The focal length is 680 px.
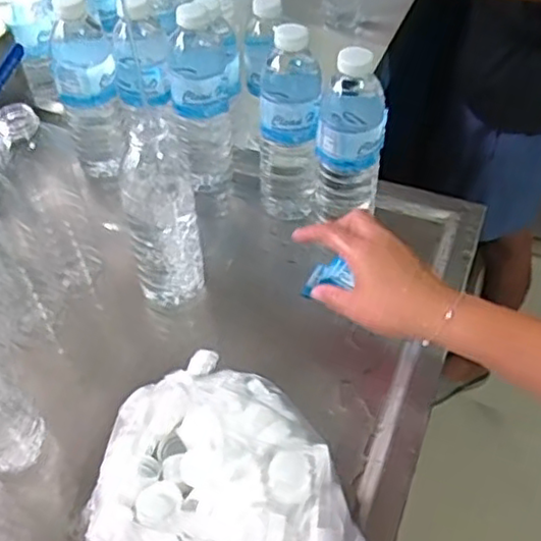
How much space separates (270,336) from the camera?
666mm

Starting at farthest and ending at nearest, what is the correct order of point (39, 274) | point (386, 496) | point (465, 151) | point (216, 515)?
point (465, 151)
point (39, 274)
point (386, 496)
point (216, 515)

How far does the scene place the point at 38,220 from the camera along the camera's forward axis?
65.3 centimetres

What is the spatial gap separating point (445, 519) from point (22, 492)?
1.131 meters

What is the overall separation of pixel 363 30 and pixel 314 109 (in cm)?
49.4

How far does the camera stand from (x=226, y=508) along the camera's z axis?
0.486 m

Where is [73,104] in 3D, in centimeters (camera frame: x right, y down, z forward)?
(-20.9, -17.7, 72.0)

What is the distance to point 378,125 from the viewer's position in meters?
0.623

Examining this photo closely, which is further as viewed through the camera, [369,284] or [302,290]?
[302,290]

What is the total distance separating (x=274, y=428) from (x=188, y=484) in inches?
3.08

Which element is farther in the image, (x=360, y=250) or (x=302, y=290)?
(x=302, y=290)

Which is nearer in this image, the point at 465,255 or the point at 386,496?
the point at 386,496

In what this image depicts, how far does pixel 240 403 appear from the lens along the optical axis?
54.4 centimetres

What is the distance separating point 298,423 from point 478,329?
166 millimetres

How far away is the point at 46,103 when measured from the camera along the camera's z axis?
899mm

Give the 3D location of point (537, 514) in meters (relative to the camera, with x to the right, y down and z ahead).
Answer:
(0.572, 0.522, 1.446)

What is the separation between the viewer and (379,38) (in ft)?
3.503

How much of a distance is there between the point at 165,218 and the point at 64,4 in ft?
0.820

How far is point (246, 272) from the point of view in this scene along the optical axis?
712 mm

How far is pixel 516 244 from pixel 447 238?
52.6 centimetres

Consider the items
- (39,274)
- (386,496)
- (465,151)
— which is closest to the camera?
(386,496)

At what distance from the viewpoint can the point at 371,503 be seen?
1.782 feet

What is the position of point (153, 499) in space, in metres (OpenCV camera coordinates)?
(-0.089, 0.174, 0.517)
